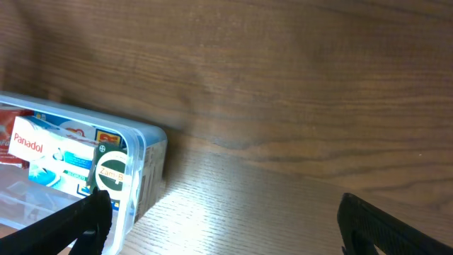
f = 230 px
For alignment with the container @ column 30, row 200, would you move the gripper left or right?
Left
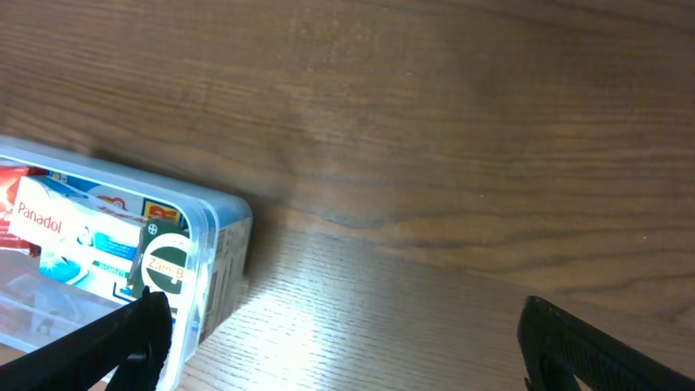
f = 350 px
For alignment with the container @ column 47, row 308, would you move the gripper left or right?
Left
